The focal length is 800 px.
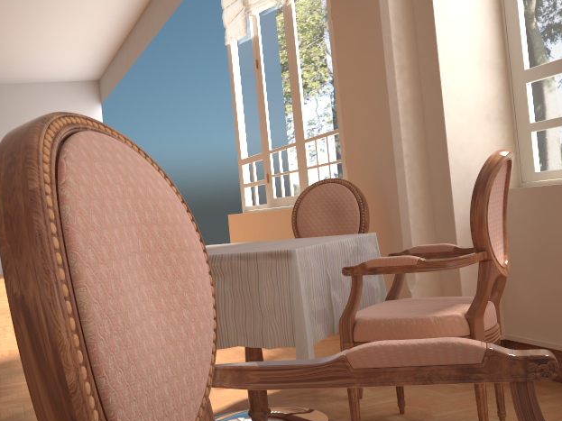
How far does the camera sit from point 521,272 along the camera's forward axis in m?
3.44

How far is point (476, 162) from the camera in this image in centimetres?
358

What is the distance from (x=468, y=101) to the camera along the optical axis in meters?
3.57

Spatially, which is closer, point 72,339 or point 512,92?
point 72,339

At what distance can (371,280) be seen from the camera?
10.1ft

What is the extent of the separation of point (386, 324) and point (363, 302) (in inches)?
17.4

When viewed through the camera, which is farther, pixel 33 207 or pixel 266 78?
pixel 266 78

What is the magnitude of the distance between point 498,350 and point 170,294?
403 millimetres

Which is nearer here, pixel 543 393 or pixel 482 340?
pixel 482 340

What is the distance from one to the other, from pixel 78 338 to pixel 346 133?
11.6 feet

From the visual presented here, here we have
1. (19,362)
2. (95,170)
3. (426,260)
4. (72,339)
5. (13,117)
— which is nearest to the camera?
(72,339)

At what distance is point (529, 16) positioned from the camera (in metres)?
3.47

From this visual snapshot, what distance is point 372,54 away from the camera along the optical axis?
12.4 feet

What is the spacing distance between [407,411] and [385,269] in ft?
2.62

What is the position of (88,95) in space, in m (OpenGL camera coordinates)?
(-4.20, 2.52, -17.34)

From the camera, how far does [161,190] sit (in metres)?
0.93

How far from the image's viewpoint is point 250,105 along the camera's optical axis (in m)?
7.26

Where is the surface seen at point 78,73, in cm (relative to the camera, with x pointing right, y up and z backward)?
(-418, 284, -1643)

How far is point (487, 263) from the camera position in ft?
8.15

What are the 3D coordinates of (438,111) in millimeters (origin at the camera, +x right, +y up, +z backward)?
(703, 442, -3565)

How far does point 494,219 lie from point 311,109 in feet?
11.1

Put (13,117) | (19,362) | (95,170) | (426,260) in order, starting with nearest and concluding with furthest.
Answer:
(95,170) < (426,260) < (19,362) < (13,117)

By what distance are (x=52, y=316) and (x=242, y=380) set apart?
0.41 metres
